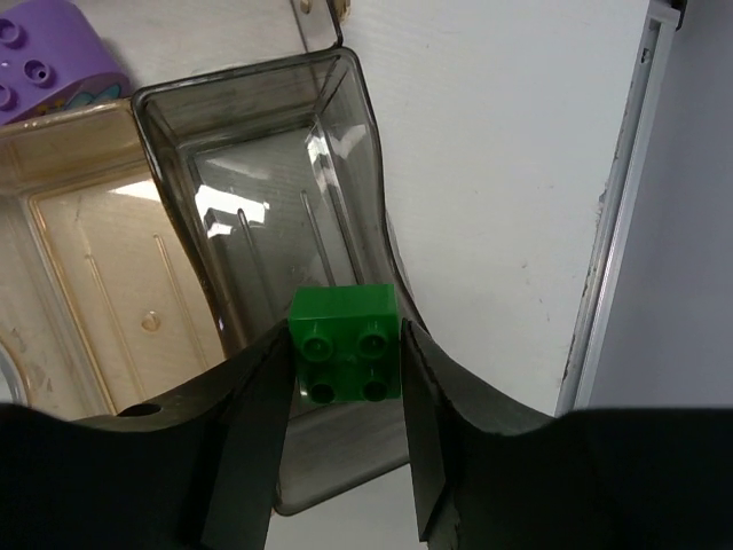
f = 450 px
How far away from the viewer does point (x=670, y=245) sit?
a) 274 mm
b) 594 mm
a
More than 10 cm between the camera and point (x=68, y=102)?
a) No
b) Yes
b
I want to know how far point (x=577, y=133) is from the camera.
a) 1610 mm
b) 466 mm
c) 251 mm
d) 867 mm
c
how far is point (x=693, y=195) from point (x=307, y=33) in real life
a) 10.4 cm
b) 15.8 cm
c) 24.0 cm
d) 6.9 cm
c
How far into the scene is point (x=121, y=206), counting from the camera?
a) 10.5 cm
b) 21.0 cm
b
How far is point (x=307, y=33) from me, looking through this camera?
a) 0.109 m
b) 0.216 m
b
